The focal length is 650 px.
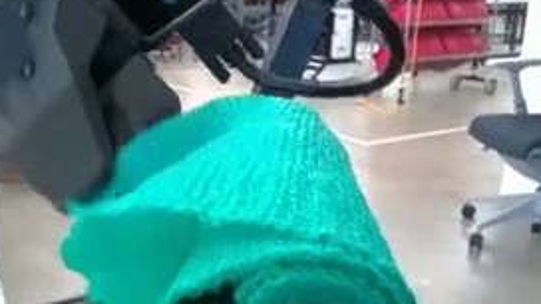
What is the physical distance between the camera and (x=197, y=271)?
91 millimetres

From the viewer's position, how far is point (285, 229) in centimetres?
9.1

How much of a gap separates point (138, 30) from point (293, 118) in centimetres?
12.4

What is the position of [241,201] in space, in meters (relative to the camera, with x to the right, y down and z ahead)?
(-0.005, 0.008, 0.101)

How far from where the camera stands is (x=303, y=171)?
0.111m

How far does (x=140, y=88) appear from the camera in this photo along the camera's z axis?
0.742ft

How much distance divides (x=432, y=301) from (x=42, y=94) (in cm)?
236.5

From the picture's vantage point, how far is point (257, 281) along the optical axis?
0.085 metres

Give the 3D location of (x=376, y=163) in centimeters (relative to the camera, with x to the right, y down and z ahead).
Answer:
(63.5, 7.7, 408.6)

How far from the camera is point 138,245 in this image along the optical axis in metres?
0.109

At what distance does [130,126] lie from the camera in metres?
0.213

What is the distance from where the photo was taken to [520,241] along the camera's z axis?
298.7 centimetres

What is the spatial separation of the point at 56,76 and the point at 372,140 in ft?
14.318

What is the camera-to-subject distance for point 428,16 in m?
4.844

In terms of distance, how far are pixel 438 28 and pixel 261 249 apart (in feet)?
16.725

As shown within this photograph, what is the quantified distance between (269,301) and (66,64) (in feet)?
0.425

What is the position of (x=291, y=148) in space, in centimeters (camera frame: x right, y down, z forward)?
(0.3, -0.1, 12.0)
